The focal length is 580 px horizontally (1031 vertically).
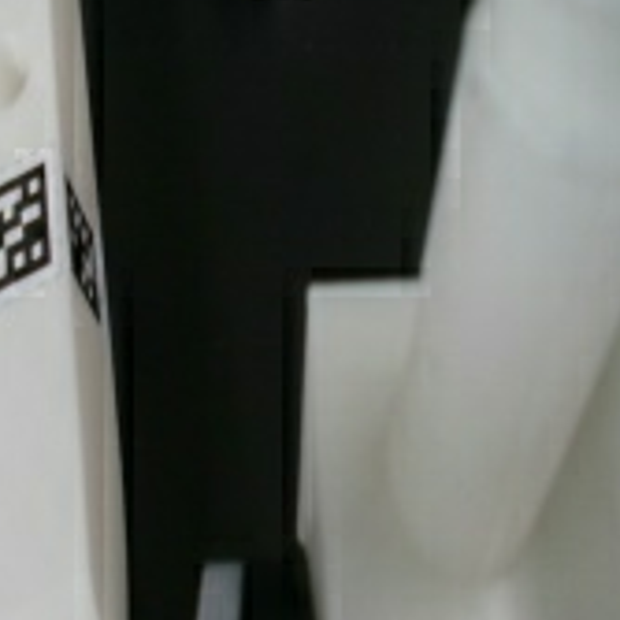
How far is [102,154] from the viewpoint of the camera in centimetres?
20.0

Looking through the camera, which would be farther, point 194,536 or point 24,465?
point 194,536

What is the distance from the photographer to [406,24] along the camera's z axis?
20.3 centimetres

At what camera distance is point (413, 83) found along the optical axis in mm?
196

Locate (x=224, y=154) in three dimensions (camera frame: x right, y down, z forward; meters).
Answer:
(-0.029, -0.030, 0.195)

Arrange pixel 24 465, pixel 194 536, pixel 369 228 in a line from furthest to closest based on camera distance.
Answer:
pixel 369 228
pixel 194 536
pixel 24 465

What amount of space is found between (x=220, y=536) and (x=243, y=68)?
9.3 cm

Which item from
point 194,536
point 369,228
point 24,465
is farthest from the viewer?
point 369,228

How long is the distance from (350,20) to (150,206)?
7.8cm

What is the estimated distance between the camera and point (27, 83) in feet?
0.566

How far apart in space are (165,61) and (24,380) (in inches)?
3.48

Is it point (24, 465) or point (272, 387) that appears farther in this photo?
point (272, 387)

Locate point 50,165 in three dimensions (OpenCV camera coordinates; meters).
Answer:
(-0.074, -0.023, 0.163)

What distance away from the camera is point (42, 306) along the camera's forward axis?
5.97 inches

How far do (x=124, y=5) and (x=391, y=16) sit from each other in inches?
3.89

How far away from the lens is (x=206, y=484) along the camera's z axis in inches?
6.55

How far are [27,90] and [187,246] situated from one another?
0.054 m

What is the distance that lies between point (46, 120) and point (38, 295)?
0.033 meters

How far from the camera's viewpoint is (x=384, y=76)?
19.8 centimetres

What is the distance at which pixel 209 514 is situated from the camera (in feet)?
0.537

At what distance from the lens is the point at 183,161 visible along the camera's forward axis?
19.6cm

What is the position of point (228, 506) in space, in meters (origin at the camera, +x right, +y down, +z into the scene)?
(-0.023, 0.031, 0.164)
